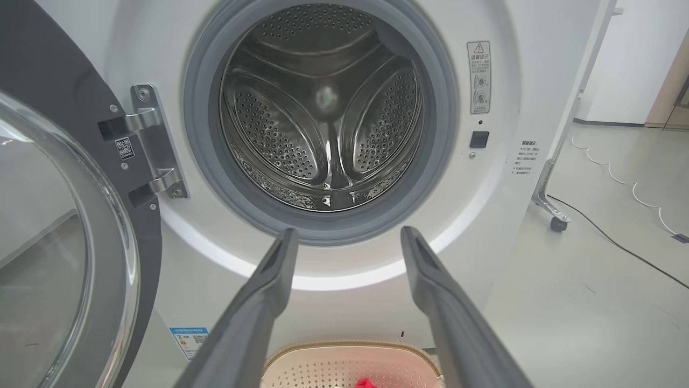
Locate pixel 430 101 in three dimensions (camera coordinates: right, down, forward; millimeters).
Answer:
(95, -120, 298)

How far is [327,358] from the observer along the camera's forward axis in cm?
41.8

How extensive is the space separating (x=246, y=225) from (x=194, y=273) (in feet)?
0.349

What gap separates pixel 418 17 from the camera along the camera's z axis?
0.822 feet

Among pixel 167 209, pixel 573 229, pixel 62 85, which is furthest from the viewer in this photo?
pixel 573 229

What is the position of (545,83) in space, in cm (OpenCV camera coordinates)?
(21.6, -13.3, 27.9)

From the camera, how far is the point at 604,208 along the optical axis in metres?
1.087

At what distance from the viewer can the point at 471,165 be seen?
0.334 meters

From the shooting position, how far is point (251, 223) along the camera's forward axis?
0.354 metres

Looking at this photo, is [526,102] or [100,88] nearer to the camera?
[100,88]

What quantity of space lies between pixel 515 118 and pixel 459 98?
69mm

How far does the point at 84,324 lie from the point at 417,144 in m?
0.371

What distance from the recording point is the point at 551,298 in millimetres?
783

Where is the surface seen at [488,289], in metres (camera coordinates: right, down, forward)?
(0.239, 0.141, 0.441)

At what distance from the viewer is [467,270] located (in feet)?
1.370

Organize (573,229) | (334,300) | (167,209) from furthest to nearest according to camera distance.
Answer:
(573,229), (334,300), (167,209)

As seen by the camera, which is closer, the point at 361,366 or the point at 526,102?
the point at 526,102

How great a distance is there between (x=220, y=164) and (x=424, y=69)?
256 mm

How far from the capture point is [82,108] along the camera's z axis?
200mm

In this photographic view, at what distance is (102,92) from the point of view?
0.219 meters

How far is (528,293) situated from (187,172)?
936mm

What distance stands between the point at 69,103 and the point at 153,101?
0.081 metres

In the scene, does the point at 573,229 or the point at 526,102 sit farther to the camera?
the point at 573,229
